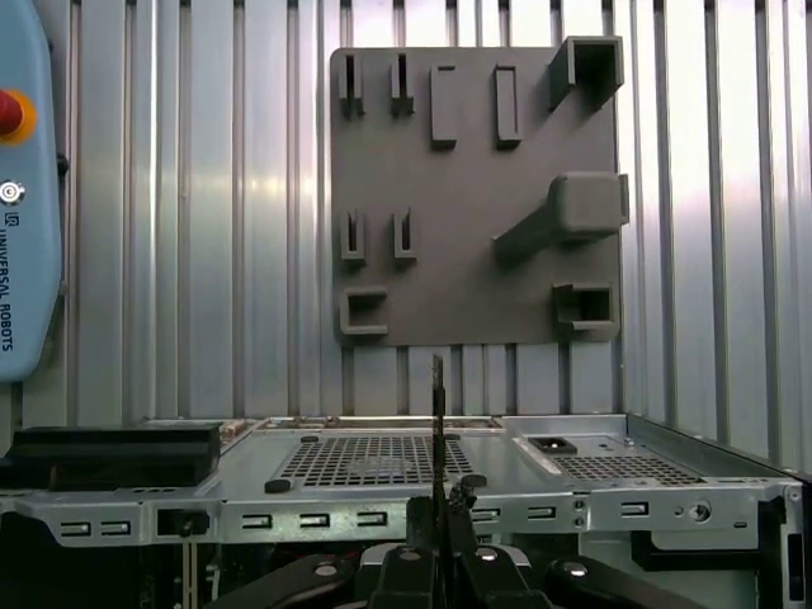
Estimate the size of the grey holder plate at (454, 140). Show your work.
True size ~ 21.3 cm
Edges: (475, 50), (481, 343)
Size in the image = sqrt((481 - 475)**2 + (343 - 50)**2) = 293 px
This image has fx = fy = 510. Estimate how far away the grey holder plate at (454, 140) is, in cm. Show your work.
Distance from the camera = focal length * true size / size in the image = 510 * 21.3 / 293 = 37.1 cm
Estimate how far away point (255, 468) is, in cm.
23.5
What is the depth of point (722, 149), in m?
0.375
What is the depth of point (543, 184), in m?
0.364
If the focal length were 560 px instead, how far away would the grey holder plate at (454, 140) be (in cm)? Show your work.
Distance from the camera = focal length * true size / size in the image = 560 * 21.3 / 293 = 40.7 cm
